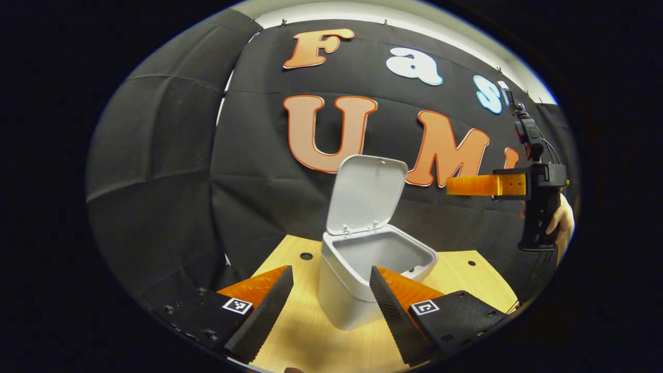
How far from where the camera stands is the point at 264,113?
20.95 inches

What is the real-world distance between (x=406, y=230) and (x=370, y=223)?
318 mm

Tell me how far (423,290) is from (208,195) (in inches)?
30.11

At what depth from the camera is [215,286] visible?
0.54 metres

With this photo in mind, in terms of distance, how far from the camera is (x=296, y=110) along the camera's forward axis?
0.53 m

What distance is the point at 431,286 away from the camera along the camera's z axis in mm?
456

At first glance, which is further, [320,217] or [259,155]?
[320,217]

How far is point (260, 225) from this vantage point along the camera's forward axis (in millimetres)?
701

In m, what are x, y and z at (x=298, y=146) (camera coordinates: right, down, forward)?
(-0.122, -0.184, 0.578)

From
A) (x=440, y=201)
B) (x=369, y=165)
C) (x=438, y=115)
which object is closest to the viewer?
(x=369, y=165)

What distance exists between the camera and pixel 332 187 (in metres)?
0.63

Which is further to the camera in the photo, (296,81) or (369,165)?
(296,81)

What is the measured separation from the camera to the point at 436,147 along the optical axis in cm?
50.2

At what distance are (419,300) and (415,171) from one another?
55.9cm

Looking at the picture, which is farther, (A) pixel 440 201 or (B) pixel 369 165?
(A) pixel 440 201

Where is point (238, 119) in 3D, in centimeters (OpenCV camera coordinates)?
(-36.4, -31.4, 52.0)

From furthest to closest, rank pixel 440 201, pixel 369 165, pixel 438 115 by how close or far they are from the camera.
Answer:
pixel 440 201, pixel 438 115, pixel 369 165

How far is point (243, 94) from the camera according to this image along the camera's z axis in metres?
0.49

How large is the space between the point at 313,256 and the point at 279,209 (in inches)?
10.83

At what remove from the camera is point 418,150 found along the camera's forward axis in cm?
52.2

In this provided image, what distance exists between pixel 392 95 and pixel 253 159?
586 millimetres

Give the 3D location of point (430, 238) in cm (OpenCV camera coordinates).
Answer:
(45.7, 25.1, 63.8)

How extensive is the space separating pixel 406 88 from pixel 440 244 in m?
0.79
